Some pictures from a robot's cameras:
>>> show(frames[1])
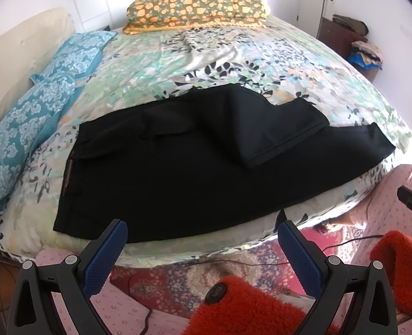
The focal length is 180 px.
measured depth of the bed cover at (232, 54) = 0.659 meters.
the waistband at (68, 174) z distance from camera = 0.365 meters.
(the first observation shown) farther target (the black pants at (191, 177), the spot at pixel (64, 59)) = The spot at pixel (64, 59).
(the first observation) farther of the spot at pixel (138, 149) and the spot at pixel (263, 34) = The spot at pixel (263, 34).
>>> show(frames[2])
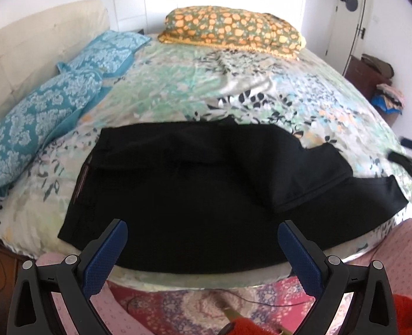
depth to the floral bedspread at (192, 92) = 0.628 meters.
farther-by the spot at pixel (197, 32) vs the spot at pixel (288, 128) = 0.385 meters.
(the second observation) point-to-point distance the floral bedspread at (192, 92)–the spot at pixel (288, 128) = 0.362 meters.
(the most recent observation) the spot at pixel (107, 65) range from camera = 0.735 meters.
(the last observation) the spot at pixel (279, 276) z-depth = 0.266 meters.
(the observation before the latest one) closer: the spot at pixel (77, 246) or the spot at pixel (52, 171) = The spot at pixel (77, 246).
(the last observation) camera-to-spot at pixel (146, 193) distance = 0.345 meters.
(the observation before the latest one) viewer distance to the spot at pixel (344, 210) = 0.389 meters.
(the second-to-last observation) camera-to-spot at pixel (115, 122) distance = 0.459 meters.
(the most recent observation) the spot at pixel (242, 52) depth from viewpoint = 0.957 meters.
